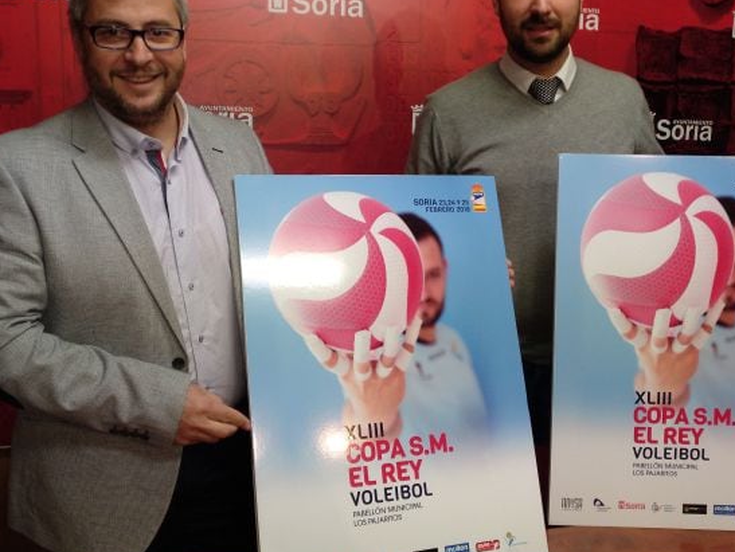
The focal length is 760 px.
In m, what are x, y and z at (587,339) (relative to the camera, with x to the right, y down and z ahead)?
(0.39, 0.11, 1.33)

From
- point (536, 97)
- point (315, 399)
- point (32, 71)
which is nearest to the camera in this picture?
point (315, 399)

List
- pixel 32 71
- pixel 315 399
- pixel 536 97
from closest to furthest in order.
pixel 315 399, pixel 536 97, pixel 32 71

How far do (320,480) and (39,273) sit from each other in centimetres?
61

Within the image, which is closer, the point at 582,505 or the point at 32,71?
the point at 582,505

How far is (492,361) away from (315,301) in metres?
0.31

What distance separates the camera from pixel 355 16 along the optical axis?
7.28 feet

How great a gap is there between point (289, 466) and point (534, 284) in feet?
2.64

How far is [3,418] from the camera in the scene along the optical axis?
7.35 ft

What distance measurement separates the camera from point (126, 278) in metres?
1.35

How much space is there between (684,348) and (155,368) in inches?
36.0

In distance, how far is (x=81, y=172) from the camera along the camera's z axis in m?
1.35

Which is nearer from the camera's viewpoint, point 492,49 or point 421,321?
point 421,321

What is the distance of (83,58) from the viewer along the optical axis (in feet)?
4.62

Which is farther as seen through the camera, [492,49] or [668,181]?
[492,49]

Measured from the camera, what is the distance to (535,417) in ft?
5.83

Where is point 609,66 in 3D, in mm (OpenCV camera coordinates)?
(781, -677, 2416)

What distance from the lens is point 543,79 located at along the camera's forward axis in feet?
5.74

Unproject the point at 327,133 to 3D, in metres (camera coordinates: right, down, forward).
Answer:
(-0.12, -0.43, 2.28)

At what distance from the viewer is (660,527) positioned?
133 centimetres

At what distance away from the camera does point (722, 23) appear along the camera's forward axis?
2457 millimetres

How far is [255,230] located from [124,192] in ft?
1.14

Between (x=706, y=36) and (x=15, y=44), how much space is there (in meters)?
2.11
